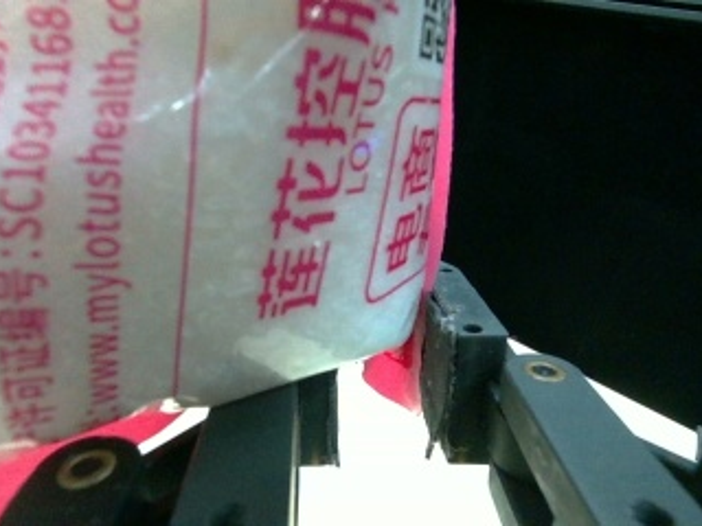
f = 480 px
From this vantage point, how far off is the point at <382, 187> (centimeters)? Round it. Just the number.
6
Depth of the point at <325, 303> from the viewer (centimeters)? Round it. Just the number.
7
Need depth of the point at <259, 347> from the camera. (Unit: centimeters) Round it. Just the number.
6
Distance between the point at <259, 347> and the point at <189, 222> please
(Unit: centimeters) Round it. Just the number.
2
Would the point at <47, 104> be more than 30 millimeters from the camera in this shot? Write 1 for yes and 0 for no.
1
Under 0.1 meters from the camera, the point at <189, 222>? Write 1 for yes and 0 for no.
1
